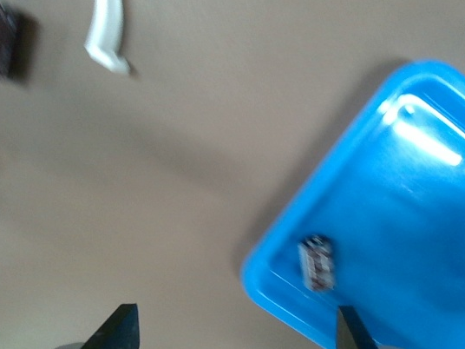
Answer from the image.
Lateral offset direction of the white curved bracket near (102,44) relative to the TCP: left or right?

Left.

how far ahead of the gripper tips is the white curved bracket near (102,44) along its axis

132 millimetres.

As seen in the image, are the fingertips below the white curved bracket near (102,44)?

Yes.

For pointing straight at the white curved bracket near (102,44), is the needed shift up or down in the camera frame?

Up.

